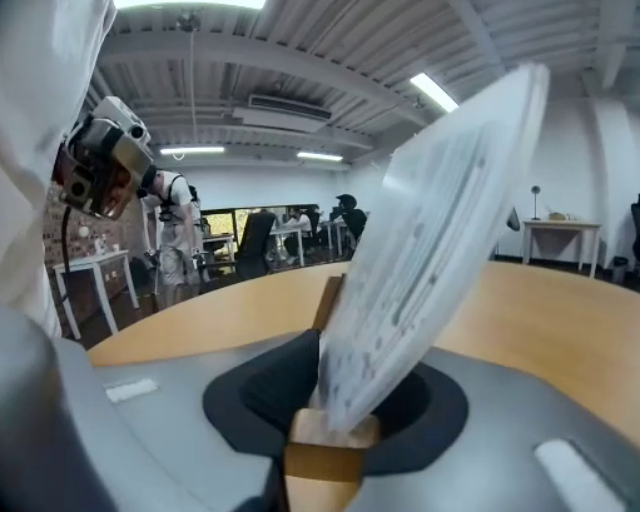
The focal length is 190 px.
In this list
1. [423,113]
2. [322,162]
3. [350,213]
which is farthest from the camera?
[322,162]

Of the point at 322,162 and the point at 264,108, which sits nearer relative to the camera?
the point at 264,108

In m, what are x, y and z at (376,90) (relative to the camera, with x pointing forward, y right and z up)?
(2.272, 0.823, 2.608)

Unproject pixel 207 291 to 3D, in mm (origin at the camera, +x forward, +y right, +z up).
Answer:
(1475, -934, -296)

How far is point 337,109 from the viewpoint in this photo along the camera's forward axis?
319.1 cm

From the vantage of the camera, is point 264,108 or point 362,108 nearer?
point 264,108

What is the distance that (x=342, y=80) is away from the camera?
1.997 meters

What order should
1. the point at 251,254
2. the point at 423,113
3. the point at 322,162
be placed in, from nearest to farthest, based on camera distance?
the point at 251,254 < the point at 423,113 < the point at 322,162

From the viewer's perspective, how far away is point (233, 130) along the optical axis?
3797mm

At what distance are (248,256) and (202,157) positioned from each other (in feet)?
14.224

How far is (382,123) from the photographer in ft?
12.232

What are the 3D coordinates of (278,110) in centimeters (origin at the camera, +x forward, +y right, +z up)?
(261.0, -74.0, 235.8)

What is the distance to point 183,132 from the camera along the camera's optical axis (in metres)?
3.354

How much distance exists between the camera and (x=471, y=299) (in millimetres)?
300

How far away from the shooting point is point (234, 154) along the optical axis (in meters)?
4.463

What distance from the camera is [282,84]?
2.333 m

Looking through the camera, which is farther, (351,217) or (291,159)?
(291,159)

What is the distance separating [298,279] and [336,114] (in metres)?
4.215

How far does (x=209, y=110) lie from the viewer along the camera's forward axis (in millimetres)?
2465

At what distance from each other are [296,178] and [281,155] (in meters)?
0.924

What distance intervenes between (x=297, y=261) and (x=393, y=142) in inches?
149.21

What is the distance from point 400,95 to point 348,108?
3.484 feet

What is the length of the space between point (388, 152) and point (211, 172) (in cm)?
491.1
